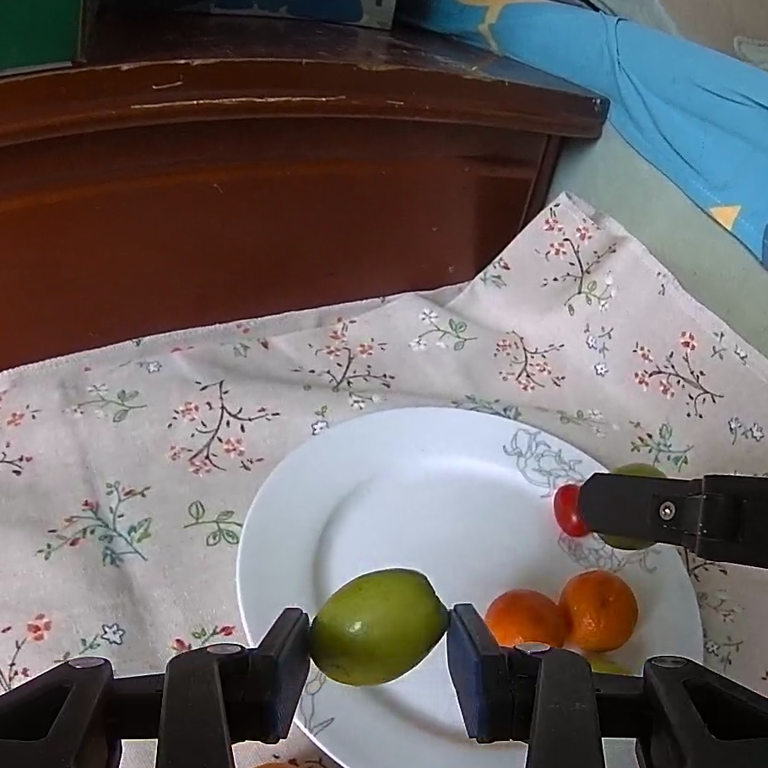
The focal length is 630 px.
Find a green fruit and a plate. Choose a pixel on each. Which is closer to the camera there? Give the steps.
Green fruit: at (388, 616), depth ≈ 14.3 cm
Plate: at (445, 494), depth ≈ 29.8 cm
Comparison: 14.3 < 29.8
Closer: green fruit
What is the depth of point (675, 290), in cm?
31.8
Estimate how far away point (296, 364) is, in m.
0.35
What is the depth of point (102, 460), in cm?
27.6
